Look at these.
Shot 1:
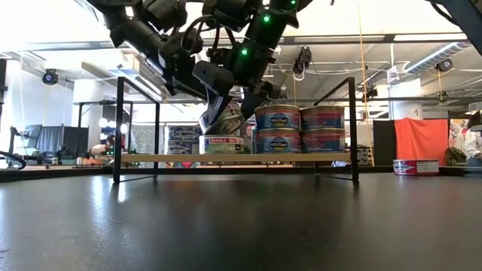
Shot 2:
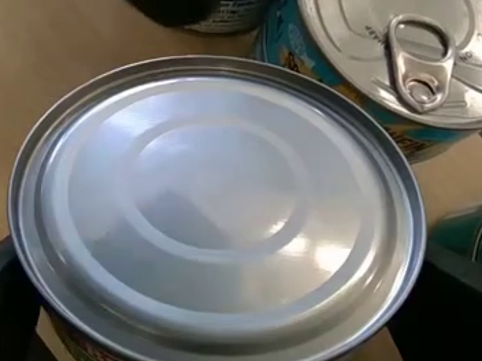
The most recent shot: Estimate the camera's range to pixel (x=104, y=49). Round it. 19 cm.
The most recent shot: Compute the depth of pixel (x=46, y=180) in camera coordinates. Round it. 8 cm.
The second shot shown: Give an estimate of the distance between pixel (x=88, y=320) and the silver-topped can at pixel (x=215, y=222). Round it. 3 cm.
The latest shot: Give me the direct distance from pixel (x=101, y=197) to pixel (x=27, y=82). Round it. 12 cm.
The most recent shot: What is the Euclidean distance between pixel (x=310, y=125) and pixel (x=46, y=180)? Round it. 6 cm.
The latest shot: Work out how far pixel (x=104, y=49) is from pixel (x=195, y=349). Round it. 15 cm.
